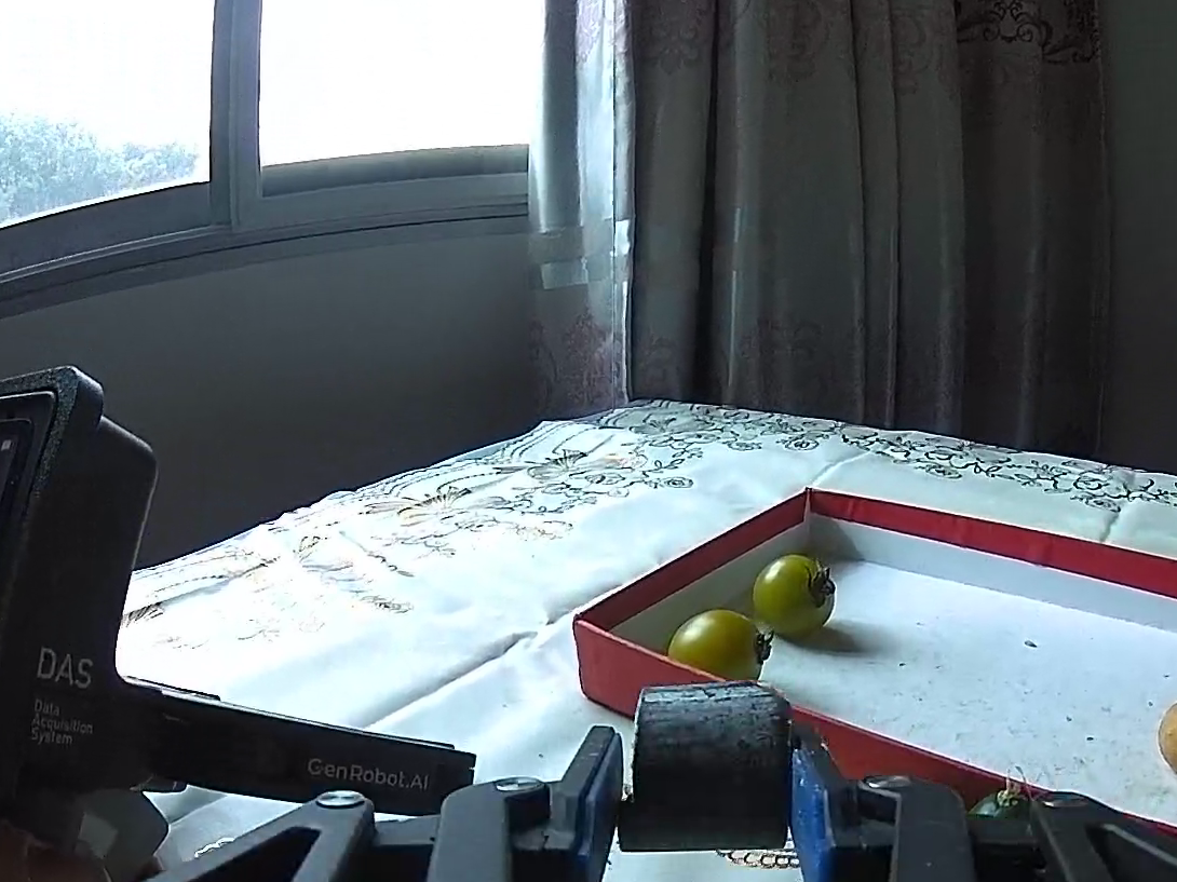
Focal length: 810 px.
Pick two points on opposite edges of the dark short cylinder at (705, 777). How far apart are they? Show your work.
Actual size ≈ 2.8 cm
Opposite edges: (705, 683), (705, 851)
Size in pixels = 851 − 683 = 168 px
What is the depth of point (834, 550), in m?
0.423
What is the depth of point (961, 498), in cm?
50.4
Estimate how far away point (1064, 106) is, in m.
1.052
